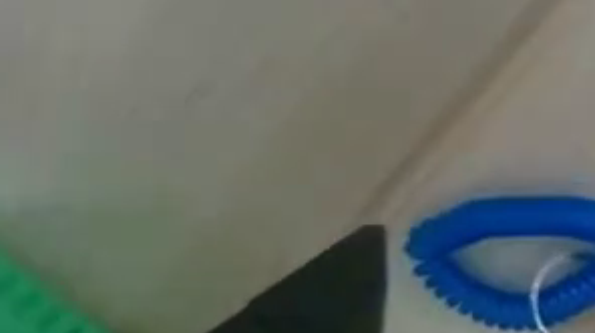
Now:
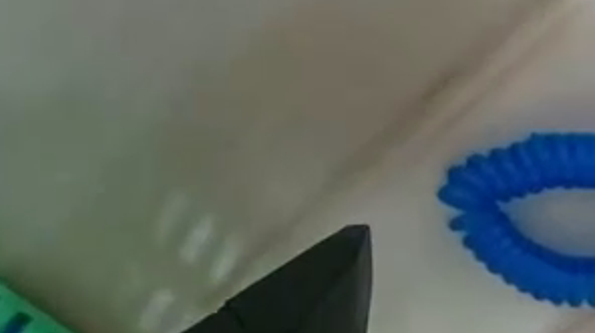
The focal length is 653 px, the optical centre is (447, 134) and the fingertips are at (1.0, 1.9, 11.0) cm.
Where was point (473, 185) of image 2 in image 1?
[430, 240]
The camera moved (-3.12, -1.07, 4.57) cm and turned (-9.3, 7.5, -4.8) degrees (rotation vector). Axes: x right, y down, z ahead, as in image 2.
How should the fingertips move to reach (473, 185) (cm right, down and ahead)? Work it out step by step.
Same point in image 1: (430, 240)
Lens distortion: small
Without the rotation = (430, 240) rotated by (9.3, -7.5, 4.8) degrees = (340, 128)
Parallax in x = 340 - 473 = -133 px
Pixels from centre = 340 - 447 = -107 px
Depth = (focal length * move right - pixels from centre * move ahead) / parallax = (653 * (-3.12) - (-107) * 4.57) / (-133) = (-2037.36 - (-488.99)) / (-133) = -1548.37 / (-133) = 11.6 cm
Right of the camera = (x - centre x) * depth / focal length = (473 - 447) * 11.6 / 653 = 0.5 cm
Down from the camera = (y - centre y) * depth / focal length = (185 - 134) * 11.6 / 653 = 0.9 cm
From the fingertips = (right, down, depth) - fingertips = (0.5, 0.9, 11.6) - (1.0, 1.9, 11.0) = (-0.5, -1.0, 0.6) cm
Between the fingers? maybe
